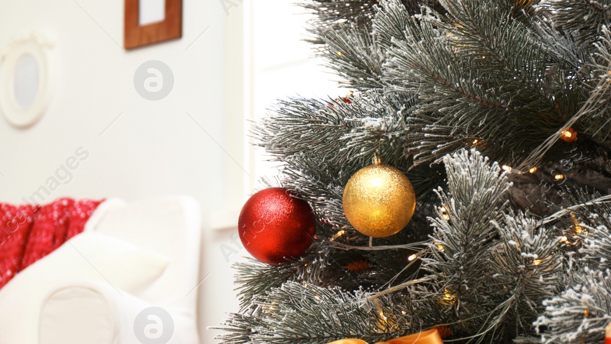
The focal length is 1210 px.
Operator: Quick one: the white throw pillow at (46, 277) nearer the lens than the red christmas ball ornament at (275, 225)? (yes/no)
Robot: no
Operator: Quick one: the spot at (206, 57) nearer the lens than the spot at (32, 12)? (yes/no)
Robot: yes
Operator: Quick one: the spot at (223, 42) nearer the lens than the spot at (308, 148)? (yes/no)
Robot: no
